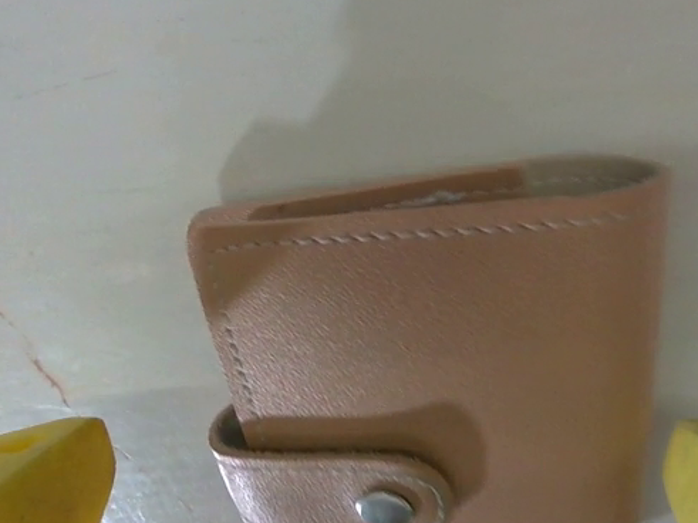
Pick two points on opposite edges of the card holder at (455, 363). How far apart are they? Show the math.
True span ≈ 6.9 cm
Edges: (225, 373), (651, 373)
Span in pixels = 651 - 225 = 426 px
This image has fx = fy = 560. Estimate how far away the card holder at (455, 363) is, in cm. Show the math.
Distance from the camera = focal length * true span / span in pixels = 560 * 6.9 / 426 = 9.1 cm
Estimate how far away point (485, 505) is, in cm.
9.7
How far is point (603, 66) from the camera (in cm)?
8.5
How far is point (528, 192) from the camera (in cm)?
9.3
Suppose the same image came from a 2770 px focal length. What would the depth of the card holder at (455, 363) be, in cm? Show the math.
Distance from the camera = focal length * true span / span in pixels = 2770 * 6.9 / 426 = 44.9 cm
